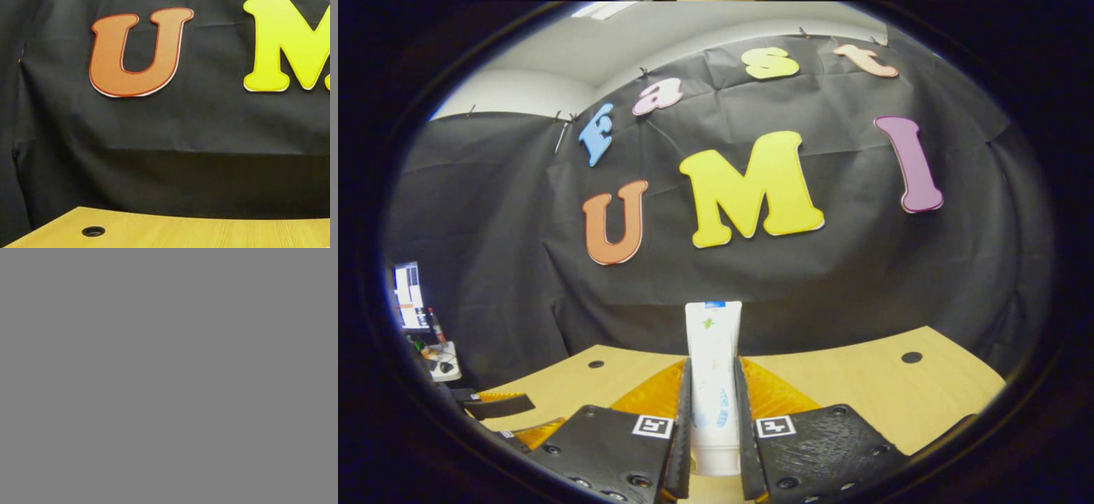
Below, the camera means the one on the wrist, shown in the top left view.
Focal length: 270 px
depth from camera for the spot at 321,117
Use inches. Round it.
21 inches
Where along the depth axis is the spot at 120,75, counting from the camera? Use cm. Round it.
69 centimeters
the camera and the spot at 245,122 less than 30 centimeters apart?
nope
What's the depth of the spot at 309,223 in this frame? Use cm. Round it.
49 centimeters
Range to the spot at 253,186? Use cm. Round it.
57 centimeters
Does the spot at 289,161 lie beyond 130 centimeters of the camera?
nope
